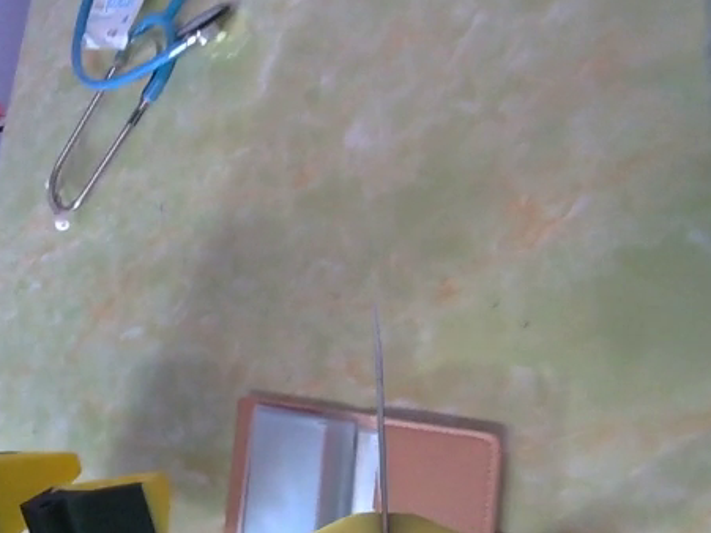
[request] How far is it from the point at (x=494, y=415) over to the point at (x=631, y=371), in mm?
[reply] 60 mm
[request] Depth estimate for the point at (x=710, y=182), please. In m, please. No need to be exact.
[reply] 0.23 m
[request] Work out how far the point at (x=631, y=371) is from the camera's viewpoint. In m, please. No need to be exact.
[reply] 0.23 m
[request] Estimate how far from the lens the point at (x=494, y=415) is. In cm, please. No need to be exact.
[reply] 26 cm
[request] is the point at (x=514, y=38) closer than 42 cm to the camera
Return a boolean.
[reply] True
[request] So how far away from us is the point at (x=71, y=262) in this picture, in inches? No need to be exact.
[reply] 20 in
